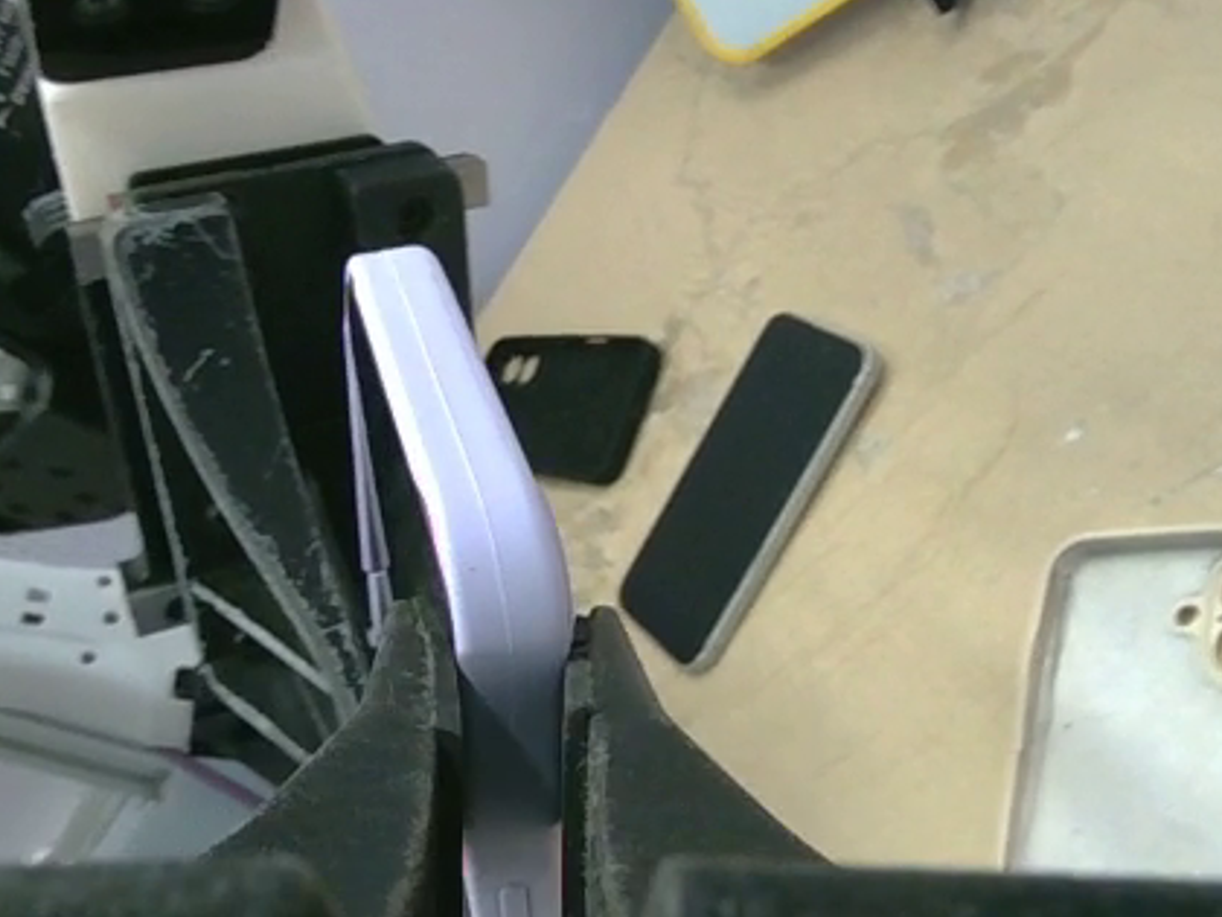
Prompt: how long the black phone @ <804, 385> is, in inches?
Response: 5.6

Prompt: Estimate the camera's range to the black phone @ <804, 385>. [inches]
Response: 19.9

